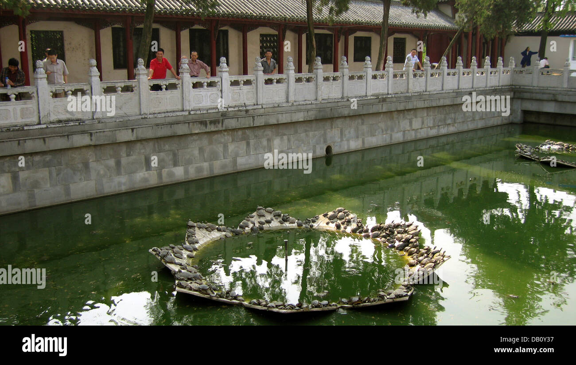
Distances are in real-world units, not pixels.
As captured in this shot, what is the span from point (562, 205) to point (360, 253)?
5816 millimetres

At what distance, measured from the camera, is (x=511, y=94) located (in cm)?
2230

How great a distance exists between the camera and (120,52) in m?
16.6

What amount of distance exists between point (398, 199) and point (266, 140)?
3690mm

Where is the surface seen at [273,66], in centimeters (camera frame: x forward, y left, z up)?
(1537, 40, 313)

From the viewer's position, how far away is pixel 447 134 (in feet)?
66.0

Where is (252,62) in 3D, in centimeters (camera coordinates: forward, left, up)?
(2011, 126, 422)

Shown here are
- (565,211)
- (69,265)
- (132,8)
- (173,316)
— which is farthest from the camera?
(132,8)

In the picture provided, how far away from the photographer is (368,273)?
335 inches

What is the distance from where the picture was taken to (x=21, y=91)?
9.96 metres

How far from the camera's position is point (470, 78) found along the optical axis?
2041cm

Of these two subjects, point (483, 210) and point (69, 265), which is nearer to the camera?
point (69, 265)

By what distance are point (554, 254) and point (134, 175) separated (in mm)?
8089

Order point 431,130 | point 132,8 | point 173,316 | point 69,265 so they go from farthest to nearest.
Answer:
1. point 431,130
2. point 132,8
3. point 69,265
4. point 173,316

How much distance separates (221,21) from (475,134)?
9813 mm

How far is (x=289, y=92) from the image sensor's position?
571 inches

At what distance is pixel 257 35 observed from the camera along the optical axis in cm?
2008

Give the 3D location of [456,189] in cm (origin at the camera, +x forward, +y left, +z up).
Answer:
(1394, -412, -17)

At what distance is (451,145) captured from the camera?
1873 cm

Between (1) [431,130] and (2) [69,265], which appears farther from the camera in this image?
(1) [431,130]

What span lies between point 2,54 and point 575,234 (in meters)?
13.8

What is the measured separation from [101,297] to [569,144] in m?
16.4

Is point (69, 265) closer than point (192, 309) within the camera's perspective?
No
